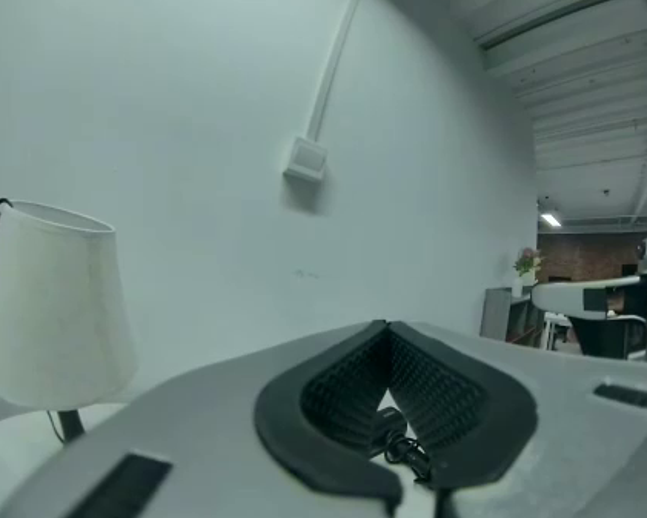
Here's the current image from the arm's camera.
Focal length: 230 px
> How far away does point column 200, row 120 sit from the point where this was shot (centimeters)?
The depth is 44.1 centimeters.
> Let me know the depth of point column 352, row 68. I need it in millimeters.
Approximately 562 millimeters.
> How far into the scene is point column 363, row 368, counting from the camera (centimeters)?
9.4 centimeters or so.
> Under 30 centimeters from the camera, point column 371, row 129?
no
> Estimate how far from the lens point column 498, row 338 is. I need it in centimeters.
Maybe 92.9 centimeters.
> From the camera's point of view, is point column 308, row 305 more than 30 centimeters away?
yes
